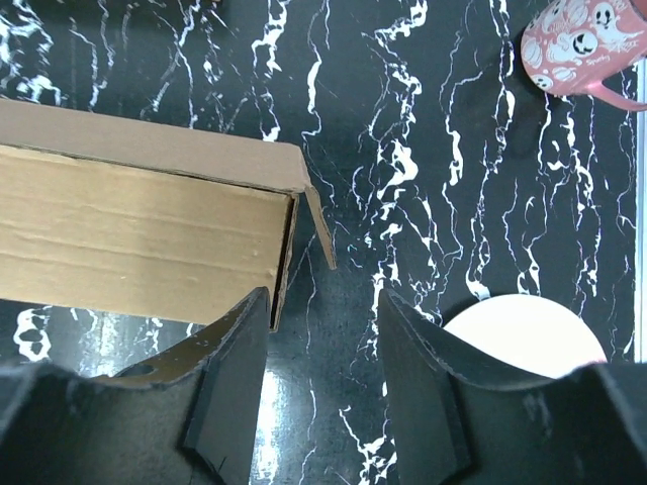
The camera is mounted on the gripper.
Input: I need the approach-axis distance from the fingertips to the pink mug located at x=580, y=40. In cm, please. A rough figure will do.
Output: 26 cm
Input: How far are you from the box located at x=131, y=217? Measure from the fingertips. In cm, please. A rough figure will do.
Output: 8 cm
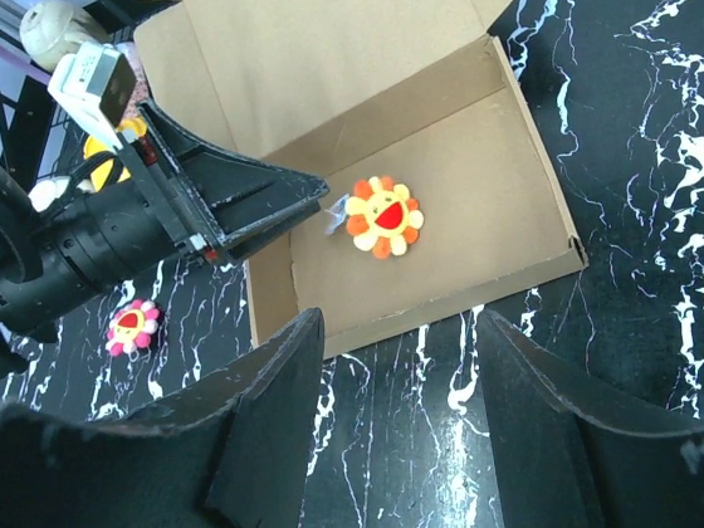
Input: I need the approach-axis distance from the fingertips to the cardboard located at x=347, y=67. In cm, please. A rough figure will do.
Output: 32 cm
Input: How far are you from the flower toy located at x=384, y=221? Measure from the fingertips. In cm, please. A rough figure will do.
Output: 28 cm
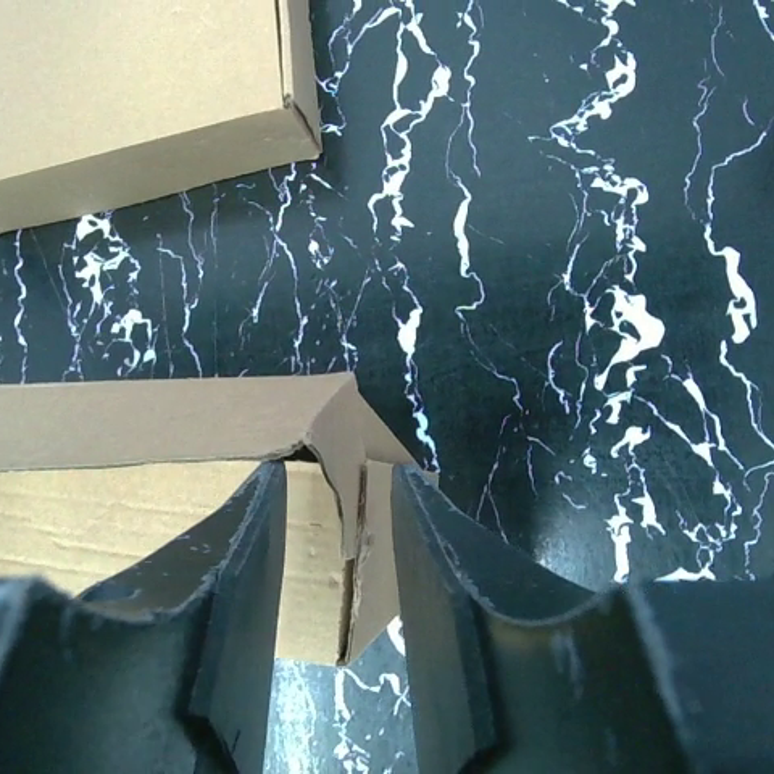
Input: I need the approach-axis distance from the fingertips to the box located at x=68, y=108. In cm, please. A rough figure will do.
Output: 31 cm
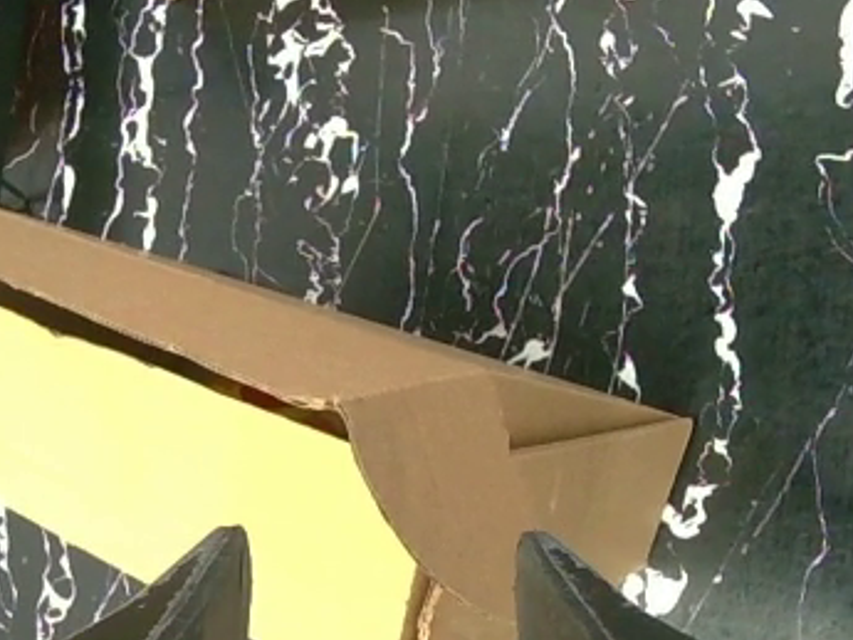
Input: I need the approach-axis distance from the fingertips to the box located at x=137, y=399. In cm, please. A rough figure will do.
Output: 9 cm
